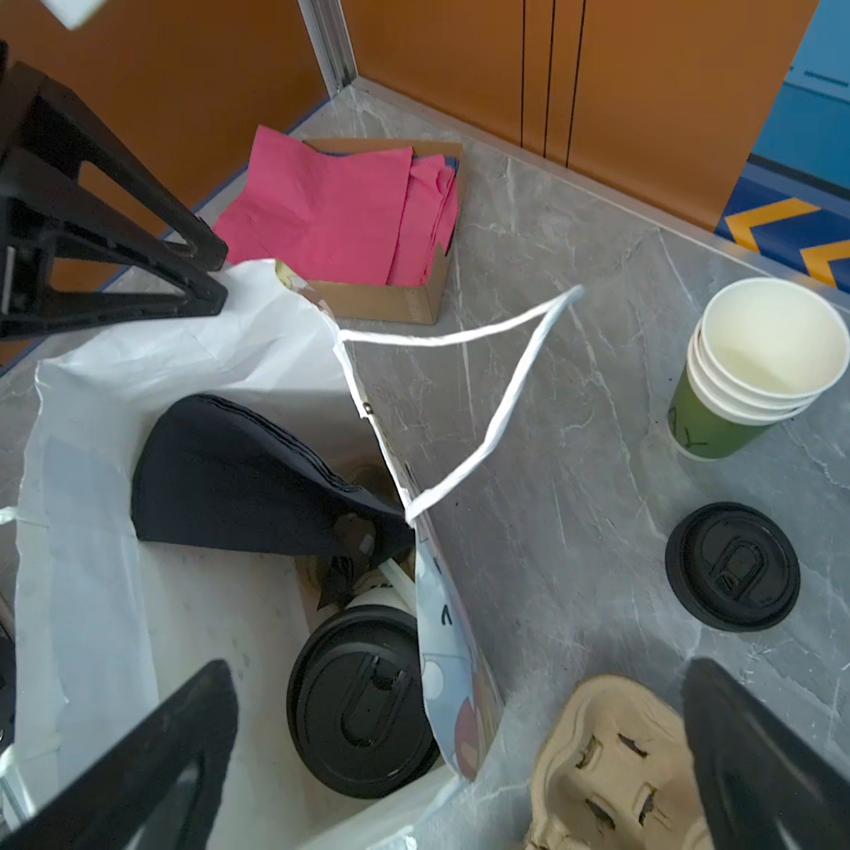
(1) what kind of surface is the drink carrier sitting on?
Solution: grey marble-look surface with pale veins
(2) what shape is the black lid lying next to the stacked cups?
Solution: round, like a disc
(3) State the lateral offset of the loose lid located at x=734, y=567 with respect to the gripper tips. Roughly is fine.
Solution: 8 inches right
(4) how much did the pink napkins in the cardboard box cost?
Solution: Can't tell, there's no price visible for the napkins.
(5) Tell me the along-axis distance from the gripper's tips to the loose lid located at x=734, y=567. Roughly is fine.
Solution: 8 inches
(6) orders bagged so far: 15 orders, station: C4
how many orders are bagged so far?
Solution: 15 orders
